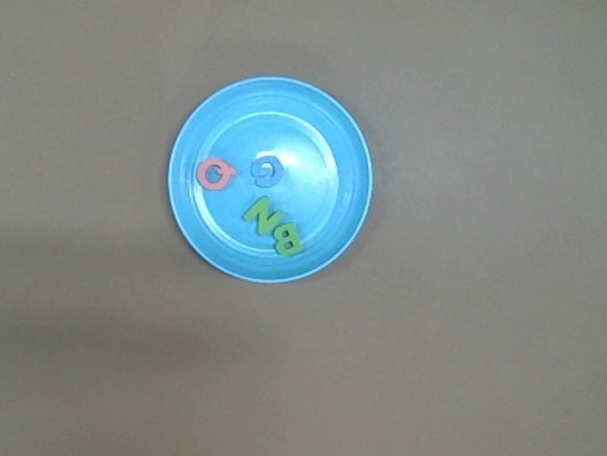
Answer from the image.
<question>Could you estimate how far the point at [332, 204] is from the camera in inches?</question>
<answer>about 23.9 in</answer>
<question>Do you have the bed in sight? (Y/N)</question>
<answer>N</answer>
<question>Range to the point at [278, 384] in inches?</question>
<answer>about 24.6 in</answer>
<question>Now find how far the point at [416, 398] is from the blue plate located at [291, 117]. Give it in inches. It may not be in the frame, in which case answer "not visible".</question>
<answer>about 12.6 in</answer>
